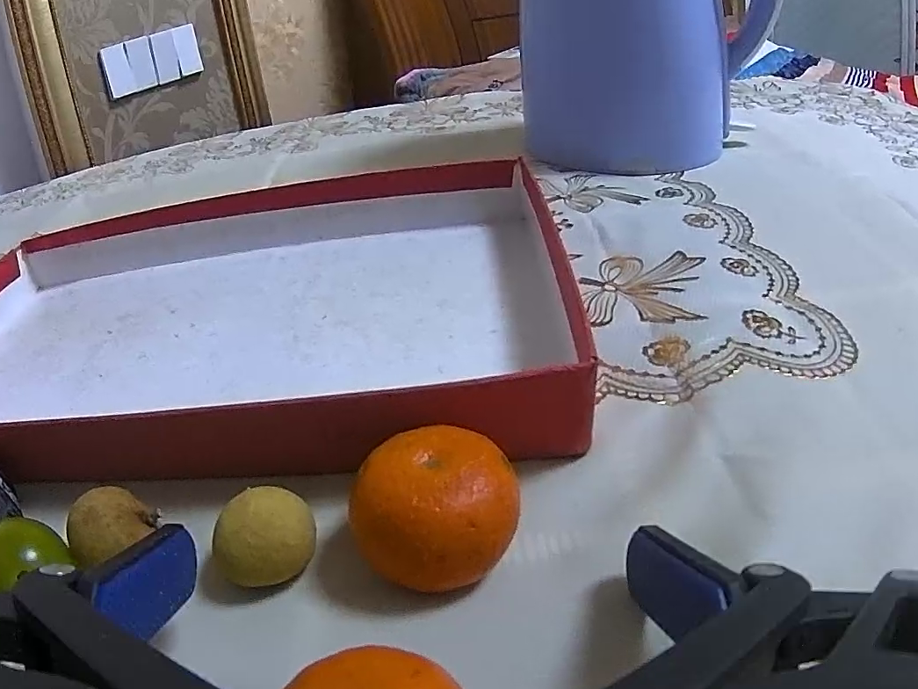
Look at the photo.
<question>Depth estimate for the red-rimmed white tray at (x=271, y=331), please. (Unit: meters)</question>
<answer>Around 0.28 m.</answer>
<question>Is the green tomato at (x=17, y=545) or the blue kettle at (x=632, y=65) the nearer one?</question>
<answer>The green tomato.</answer>
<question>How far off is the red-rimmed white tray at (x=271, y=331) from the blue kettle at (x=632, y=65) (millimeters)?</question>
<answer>Around 282 mm.</answer>
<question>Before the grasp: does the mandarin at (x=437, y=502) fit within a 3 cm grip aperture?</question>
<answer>Nope.</answer>
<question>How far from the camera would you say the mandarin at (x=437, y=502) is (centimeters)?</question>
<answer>Around 15 cm.</answer>
